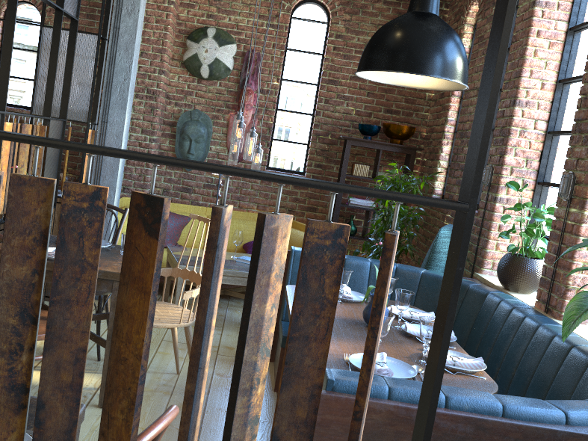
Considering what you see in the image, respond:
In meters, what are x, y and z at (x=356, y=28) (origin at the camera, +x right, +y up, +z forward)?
(0.62, 1.94, 6.68)

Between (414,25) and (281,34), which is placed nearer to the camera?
(414,25)

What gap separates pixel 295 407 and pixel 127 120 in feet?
15.4

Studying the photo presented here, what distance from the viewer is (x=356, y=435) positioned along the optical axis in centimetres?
91

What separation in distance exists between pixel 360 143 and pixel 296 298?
567 cm

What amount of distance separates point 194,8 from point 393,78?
3.82 metres

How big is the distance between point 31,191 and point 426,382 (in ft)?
1.99

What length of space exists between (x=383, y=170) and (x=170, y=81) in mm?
2367

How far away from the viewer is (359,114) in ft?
22.2

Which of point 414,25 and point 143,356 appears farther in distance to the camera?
point 414,25

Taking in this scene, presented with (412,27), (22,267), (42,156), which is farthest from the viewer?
(42,156)

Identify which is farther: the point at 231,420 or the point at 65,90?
the point at 65,90

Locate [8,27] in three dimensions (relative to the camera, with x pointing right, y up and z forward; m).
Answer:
(-1.45, 0.98, 3.27)

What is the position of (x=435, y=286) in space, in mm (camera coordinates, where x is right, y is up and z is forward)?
(899, -420, 4240)

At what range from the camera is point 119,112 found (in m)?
5.18

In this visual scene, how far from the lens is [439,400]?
1.96m

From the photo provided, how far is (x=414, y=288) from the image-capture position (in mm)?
4304

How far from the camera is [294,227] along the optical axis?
6.66 metres

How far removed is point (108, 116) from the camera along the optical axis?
5.18m

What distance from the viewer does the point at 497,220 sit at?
4.59 meters

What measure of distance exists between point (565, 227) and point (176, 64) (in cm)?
438

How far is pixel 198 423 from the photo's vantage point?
94 cm

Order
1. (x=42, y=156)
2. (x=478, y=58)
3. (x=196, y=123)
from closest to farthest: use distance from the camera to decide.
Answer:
(x=42, y=156) → (x=478, y=58) → (x=196, y=123)
